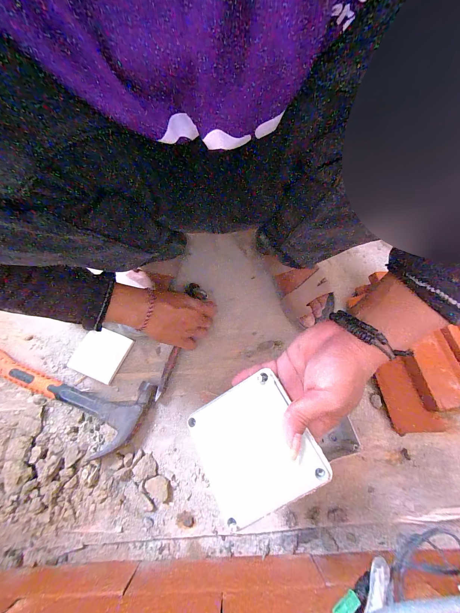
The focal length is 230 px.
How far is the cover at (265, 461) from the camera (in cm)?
21.6
